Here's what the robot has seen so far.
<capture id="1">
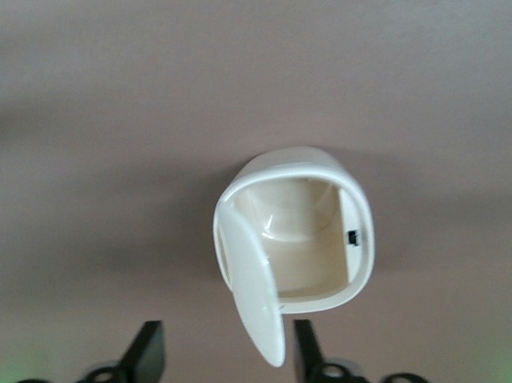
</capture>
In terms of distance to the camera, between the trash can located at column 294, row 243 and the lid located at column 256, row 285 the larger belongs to the trash can.
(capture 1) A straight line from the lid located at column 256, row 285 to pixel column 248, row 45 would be 252 millimetres long.
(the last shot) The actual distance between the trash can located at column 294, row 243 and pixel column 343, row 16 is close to 245 millimetres.
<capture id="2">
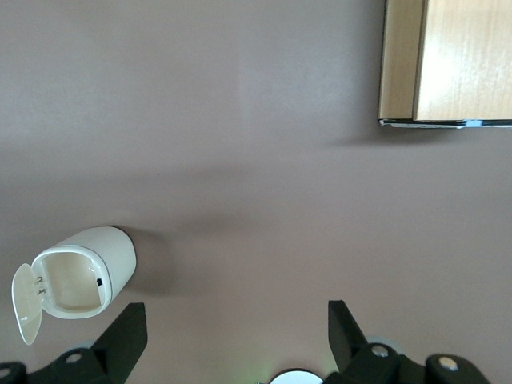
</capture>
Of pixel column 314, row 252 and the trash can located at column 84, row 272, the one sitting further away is pixel column 314, row 252.
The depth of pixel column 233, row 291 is 653 millimetres.
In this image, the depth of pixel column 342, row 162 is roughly 585 millimetres.
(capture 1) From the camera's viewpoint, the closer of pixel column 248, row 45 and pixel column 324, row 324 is pixel column 248, row 45.
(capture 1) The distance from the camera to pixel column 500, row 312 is 453 millimetres.
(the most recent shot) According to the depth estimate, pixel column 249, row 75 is 555 millimetres from the camera.
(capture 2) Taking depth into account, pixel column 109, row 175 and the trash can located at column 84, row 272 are 187 millimetres apart.
